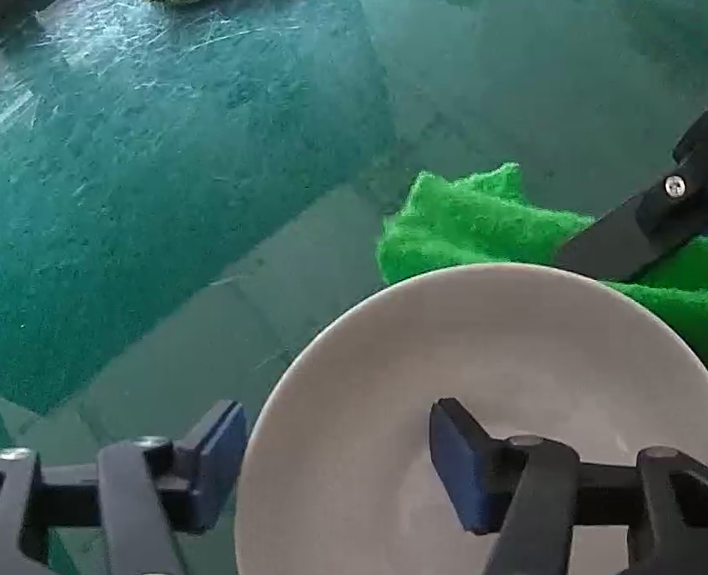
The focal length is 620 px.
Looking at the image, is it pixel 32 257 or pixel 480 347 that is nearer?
pixel 480 347

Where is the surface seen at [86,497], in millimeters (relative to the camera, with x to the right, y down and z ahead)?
(-42, 33, 87)

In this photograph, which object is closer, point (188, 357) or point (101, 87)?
point (188, 357)

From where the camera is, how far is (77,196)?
0.756 ft

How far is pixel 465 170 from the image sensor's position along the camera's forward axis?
0.209 m

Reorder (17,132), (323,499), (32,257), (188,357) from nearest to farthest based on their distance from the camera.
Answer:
1. (323,499)
2. (188,357)
3. (32,257)
4. (17,132)

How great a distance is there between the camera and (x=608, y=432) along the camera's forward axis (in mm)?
129

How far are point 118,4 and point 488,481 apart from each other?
0.930 ft

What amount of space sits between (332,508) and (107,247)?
140 mm

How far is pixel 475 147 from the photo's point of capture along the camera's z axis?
8.35 inches

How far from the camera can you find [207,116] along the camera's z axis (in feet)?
0.772

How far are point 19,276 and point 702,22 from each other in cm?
30.5

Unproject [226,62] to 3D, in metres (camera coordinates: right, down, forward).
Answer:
(-0.053, -0.094, 0.244)

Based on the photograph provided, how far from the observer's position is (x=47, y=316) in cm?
21.2

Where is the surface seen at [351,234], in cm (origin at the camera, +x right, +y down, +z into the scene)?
(-0.1, -1.8, 20.6)

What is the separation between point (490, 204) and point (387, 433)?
0.238 feet

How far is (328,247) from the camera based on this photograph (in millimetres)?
206

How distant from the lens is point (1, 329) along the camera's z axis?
213mm

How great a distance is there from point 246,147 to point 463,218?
0.095m

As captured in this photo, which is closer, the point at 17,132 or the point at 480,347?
the point at 480,347

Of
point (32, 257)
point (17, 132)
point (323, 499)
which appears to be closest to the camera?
point (323, 499)

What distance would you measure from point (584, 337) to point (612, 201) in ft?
0.281

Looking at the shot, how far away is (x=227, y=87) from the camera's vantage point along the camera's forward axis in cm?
23.9
